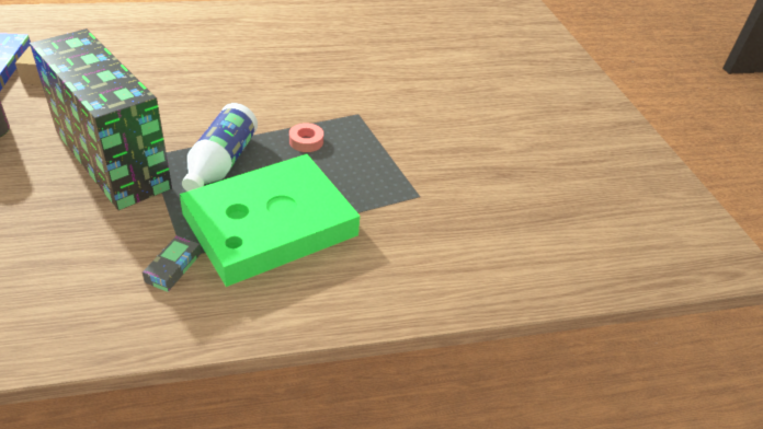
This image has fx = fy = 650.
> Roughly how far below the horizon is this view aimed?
around 43 deg
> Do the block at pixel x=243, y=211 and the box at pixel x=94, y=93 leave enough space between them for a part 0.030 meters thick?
yes
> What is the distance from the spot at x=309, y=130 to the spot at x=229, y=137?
around 0.163 meters
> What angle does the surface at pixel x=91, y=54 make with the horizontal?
around 0 deg
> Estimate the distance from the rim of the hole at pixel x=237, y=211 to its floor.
around 0.016 meters
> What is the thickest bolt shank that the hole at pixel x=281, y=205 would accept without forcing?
around 0.045 meters
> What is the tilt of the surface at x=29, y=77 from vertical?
around 0 deg
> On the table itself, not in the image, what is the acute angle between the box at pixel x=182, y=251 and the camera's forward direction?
around 17 deg
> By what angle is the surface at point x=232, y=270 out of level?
around 89 deg
